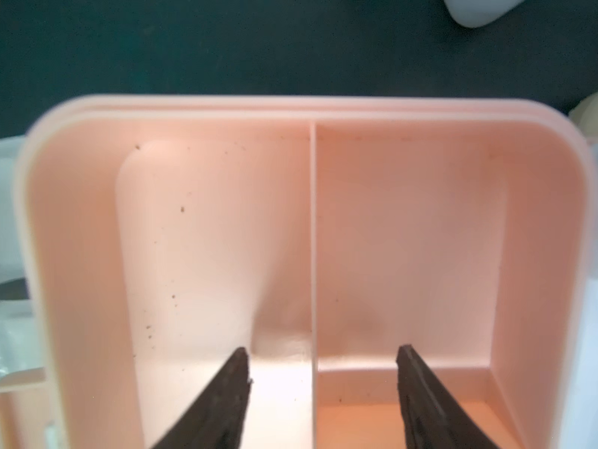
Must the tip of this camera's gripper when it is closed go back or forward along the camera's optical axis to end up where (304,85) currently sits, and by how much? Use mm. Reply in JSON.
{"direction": "forward", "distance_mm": 89}

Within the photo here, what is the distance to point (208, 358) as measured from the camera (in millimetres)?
136

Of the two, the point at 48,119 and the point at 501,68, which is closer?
the point at 48,119

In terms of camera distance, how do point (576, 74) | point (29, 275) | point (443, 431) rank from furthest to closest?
point (576, 74)
point (29, 275)
point (443, 431)

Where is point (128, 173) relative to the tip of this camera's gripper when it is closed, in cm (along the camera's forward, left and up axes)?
(2.0, 8.2, 7.0)

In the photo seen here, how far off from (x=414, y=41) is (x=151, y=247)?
0.209 meters

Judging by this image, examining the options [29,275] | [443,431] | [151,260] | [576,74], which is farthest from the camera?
[576,74]

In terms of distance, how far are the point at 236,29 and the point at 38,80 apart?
14.8 cm

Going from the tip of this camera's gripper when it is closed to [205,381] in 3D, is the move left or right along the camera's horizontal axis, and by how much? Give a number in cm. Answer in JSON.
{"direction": "left", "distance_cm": 4.0}

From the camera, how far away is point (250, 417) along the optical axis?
0.451ft

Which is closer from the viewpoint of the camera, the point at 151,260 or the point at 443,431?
the point at 443,431

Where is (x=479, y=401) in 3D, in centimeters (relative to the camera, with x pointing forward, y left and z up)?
(13.4, -10.1, -9.2)

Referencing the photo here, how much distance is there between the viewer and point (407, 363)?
9.0cm

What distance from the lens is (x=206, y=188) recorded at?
118mm

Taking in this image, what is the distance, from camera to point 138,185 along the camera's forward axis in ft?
0.384

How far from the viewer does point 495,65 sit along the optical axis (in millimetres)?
173

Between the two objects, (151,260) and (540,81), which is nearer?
(151,260)

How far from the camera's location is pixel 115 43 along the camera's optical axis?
0.188m

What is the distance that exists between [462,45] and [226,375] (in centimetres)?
23.9

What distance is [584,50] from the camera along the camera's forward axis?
166 millimetres

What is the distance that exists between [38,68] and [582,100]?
1.315 ft

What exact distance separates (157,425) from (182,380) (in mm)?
79

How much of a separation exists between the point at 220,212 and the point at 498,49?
22.1 centimetres

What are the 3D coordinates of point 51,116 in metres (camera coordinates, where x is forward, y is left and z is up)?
(0.086, 0.078, 0.032)

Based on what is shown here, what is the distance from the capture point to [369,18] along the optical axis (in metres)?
0.174

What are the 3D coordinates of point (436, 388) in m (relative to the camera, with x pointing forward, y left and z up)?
(0.077, -0.044, -0.048)

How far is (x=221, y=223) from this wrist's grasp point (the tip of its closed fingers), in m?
0.071
